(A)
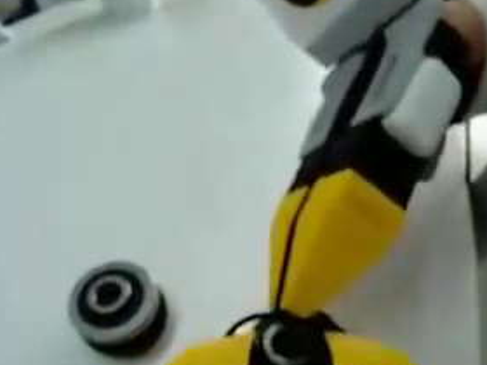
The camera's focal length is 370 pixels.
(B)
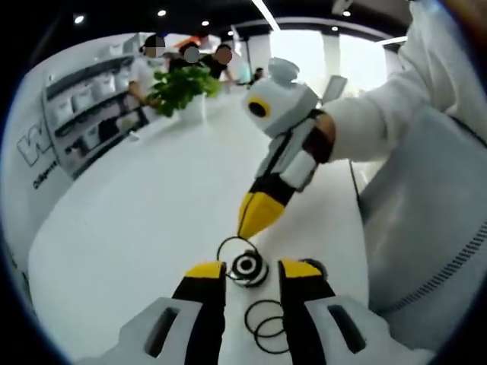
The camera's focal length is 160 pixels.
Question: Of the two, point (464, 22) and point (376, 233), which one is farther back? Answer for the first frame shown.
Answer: Point (464, 22).

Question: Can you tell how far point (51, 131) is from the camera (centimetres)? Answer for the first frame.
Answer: Approx. 31.4 centimetres.

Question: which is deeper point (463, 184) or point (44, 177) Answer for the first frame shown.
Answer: Point (44, 177).

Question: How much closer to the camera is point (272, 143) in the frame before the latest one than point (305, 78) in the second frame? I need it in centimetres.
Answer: 348.9 centimetres.

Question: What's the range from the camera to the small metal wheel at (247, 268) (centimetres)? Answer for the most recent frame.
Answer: Approx. 14.9 centimetres.

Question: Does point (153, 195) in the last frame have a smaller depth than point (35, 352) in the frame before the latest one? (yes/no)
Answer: No.

